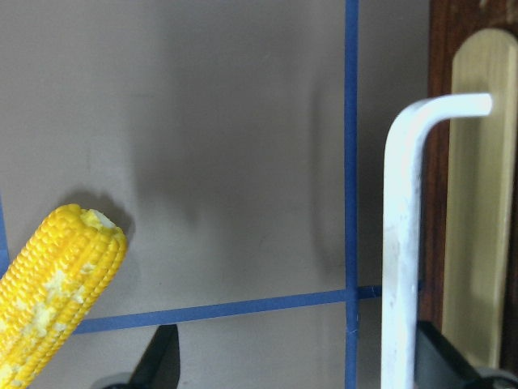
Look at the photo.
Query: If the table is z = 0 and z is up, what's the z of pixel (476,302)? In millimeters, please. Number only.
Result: 134
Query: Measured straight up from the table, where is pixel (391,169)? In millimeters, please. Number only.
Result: 137
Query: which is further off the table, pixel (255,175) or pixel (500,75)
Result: pixel (500,75)
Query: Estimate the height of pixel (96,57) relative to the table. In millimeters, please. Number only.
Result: 0
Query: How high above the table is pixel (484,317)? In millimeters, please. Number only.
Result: 139
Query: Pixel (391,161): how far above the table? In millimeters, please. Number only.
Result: 136
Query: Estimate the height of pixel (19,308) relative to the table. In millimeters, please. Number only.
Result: 45
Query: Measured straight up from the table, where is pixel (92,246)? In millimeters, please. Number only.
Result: 43
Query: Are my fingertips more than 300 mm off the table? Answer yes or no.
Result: no
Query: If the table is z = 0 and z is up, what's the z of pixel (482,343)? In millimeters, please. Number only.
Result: 139
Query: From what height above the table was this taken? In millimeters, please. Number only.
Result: 261
